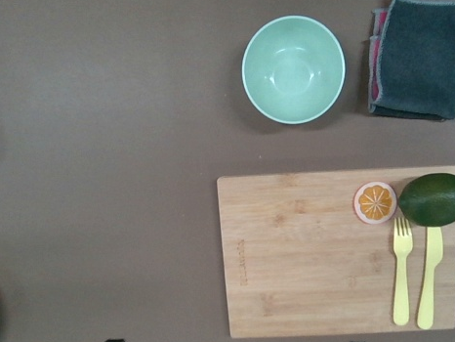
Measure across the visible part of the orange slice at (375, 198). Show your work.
True size ≈ 5.5 cm
Edge pixels: (375, 182), (375, 223)
Size in the image = 223 − 182 = 41 px
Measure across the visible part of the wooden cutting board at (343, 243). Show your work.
True size ≈ 23.7 cm
Edge pixels: (340, 171), (348, 333)
Size in the image = √((348 − 340)² + (333 − 171)²) = 162 px
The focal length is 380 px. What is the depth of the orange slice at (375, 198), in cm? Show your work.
Distance = focal length × true size / size in the image = 380 × 5.5 / 41 = 51.0 cm
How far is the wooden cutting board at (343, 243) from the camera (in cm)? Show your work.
Distance = focal length × true size / size in the image = 380 × 23.7 / 162 = 55.6 cm
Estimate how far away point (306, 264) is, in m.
0.529
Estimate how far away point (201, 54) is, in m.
0.487
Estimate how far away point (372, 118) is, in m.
0.498
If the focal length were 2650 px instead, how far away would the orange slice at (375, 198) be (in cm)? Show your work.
Distance = focal length × true size / size in the image = 2650 × 5.5 / 41 = 355.5 cm
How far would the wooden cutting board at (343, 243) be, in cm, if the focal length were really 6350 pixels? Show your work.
Distance = focal length × true size / size in the image = 6350 × 23.7 / 162 = 929.0 cm
